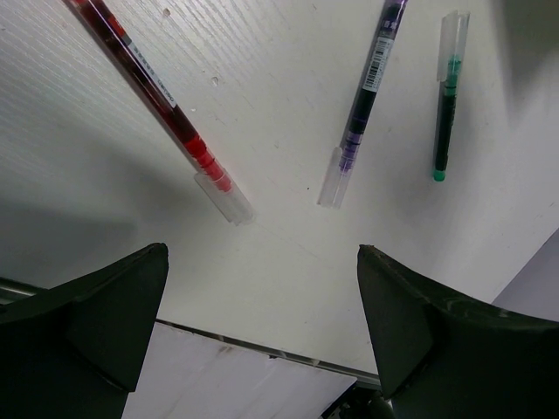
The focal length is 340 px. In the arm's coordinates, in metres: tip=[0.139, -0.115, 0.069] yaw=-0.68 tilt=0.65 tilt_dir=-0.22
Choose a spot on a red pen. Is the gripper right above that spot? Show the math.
Red pen: pixel (216, 182)
Spot straight below the gripper: (202, 191)
Gap right in the picture: about 0.006 m
Gap up in the picture: about 0.006 m
Picture right, in the arm's axes = (cos(yaw), sin(yaw)) = (cos(-0.68), sin(-0.68)) = (0.778, -0.629)
Picture up, in the arm's axes = (-sin(yaw), cos(yaw)) = (0.629, 0.778)
Move = gap right * picture right + gap up * picture up = 0.006 * (0.778, -0.629) + 0.006 * (0.629, 0.778) = (0.008, 0.001) m
New position = tip + move = (0.139, -0.115) + (0.008, 0.001) = (0.147, -0.114) m
Length of the move = sqrt(0.008^2 + 0.001^2) = 0.008 m
Lined up (within 0.02 m)? 0.008 < 0.02, so yes
